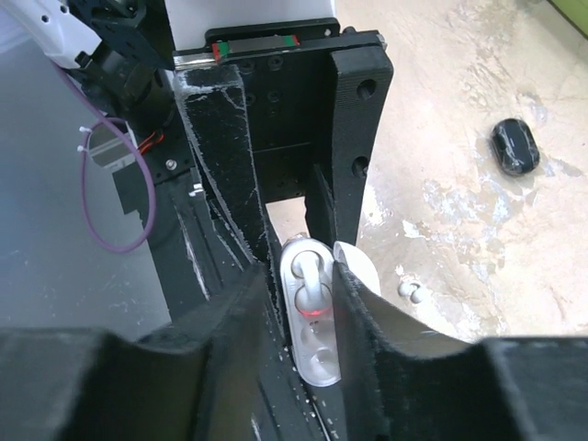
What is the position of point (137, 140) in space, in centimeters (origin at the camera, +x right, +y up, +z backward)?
(-21.8, 11.4, -47.7)

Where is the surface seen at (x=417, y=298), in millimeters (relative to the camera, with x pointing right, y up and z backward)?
(123, -76, -380)

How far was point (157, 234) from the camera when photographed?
17.60 inches

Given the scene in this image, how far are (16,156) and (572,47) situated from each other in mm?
757

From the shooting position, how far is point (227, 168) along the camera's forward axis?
0.435 feet

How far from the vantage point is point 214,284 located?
41.9 centimetres

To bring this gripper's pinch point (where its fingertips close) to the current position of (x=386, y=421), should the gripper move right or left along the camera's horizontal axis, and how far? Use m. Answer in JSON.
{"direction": "right", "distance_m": 0.017}

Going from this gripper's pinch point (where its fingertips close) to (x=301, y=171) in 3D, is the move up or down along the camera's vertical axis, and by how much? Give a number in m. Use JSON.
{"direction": "up", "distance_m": 0.045}

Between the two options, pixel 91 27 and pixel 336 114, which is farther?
pixel 91 27

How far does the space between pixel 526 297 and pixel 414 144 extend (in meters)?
0.207

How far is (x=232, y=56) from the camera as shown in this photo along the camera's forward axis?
11.8 centimetres

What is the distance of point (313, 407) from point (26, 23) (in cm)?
44.8

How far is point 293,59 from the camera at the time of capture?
4.87 inches

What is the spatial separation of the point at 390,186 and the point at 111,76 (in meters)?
0.321

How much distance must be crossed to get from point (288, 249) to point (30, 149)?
543mm

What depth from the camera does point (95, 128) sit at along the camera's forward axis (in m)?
0.506

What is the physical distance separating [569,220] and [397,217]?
18.1 centimetres

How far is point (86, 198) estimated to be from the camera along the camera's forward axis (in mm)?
478

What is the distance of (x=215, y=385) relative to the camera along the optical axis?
6.7 cm

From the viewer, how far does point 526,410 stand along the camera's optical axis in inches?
1.16

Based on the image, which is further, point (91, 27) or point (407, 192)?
point (407, 192)

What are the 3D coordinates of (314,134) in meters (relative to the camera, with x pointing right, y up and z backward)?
(0.006, 0.040, -0.157)

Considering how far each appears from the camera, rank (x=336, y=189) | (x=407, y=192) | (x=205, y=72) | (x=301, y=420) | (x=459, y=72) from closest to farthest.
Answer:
(x=205, y=72) < (x=336, y=189) < (x=301, y=420) < (x=407, y=192) < (x=459, y=72)

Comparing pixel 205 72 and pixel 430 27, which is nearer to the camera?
pixel 205 72

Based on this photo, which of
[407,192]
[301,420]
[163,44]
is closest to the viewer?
[163,44]

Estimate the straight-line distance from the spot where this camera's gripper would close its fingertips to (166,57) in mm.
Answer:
162

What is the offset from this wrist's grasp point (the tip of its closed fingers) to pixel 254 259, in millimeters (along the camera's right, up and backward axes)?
(-18, 4, -1)
